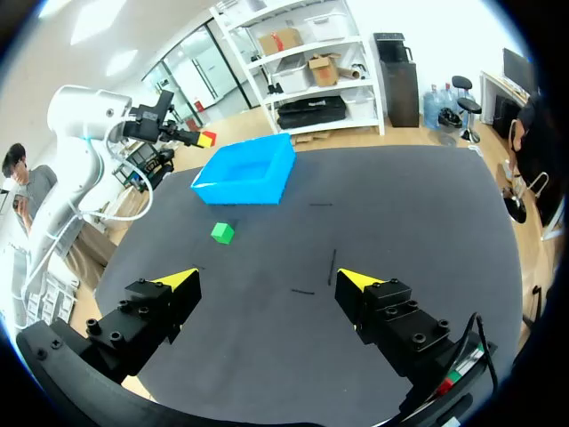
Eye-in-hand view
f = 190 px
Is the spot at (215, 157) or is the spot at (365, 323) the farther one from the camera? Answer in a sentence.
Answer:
I'd go with the spot at (215, 157).
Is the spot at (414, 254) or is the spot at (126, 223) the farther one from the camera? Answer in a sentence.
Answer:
I'd go with the spot at (126, 223).
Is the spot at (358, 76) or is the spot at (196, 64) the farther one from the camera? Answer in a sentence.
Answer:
I'd go with the spot at (196, 64).
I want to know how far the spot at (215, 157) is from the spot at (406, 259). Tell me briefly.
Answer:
Estimated: 0.506 m.
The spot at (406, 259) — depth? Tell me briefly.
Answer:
Somewhere near 0.215 m.
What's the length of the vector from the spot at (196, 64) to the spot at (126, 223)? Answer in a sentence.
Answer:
That's roughly 3.403 m.
